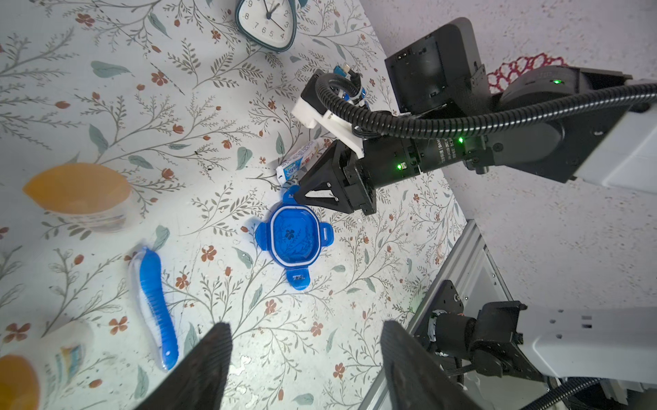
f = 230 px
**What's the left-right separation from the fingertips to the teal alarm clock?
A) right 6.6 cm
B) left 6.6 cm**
B

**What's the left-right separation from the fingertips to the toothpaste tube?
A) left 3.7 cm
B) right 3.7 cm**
A

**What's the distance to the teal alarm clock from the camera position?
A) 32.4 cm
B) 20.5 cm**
A

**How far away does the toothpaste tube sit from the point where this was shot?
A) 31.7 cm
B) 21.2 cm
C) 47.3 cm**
A

